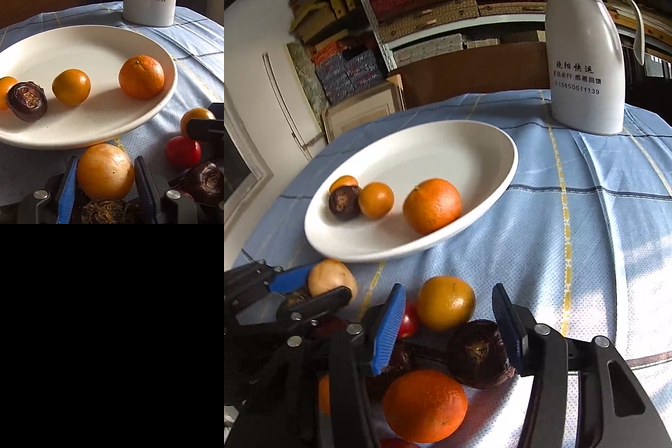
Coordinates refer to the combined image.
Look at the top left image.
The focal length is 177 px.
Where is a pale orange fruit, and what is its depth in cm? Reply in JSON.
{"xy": [105, 172], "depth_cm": 10.3}
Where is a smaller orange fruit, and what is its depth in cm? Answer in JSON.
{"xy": [70, 86], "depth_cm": 16.1}
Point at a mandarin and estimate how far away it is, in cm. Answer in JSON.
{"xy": [141, 76], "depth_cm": 16.4}
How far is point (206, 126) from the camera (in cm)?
12.0
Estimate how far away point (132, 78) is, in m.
0.17
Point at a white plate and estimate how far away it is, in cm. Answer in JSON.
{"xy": [40, 136], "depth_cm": 15.2}
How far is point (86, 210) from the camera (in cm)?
8.5
